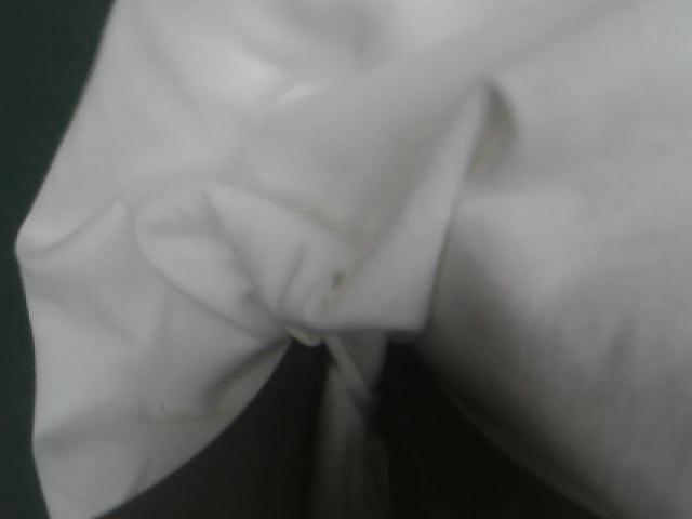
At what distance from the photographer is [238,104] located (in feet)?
0.393

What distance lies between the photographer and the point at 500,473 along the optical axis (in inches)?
2.76

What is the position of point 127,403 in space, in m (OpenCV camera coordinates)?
(-0.054, 0.042, 0.133)

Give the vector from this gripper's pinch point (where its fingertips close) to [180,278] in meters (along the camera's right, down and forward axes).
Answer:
(-0.040, -0.022, 0.002)

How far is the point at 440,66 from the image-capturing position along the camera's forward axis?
0.349 ft

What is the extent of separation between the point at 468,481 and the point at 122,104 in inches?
4.42

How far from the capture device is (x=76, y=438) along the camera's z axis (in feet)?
0.449

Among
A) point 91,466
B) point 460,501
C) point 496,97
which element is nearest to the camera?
point 460,501

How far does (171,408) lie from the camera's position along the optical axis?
0.131 m

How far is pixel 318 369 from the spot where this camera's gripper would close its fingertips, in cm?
2.2

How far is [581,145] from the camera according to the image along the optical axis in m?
0.100

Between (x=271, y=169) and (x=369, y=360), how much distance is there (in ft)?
0.151

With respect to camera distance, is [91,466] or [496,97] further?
[91,466]

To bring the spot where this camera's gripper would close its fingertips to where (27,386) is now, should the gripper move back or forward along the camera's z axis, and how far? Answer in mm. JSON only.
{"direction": "forward", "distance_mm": 39}

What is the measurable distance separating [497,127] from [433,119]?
13 mm

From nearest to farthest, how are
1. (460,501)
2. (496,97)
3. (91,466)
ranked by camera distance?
(460,501), (496,97), (91,466)

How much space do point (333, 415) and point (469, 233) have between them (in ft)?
0.149

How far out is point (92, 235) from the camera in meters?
0.132

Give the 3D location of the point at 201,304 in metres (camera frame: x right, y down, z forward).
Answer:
(-0.033, 0.016, 0.124)

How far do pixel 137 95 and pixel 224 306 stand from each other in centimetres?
5.5

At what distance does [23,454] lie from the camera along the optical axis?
168 mm

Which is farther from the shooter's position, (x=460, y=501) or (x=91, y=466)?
(x=91, y=466)

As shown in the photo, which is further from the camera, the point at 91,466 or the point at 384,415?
the point at 91,466

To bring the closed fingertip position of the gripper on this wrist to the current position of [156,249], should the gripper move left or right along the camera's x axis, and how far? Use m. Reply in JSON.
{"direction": "left", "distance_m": 0.045}

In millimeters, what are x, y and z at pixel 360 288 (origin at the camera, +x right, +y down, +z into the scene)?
(3, 11, 108)

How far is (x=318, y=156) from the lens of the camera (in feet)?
0.375

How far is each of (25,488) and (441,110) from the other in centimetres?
17.2
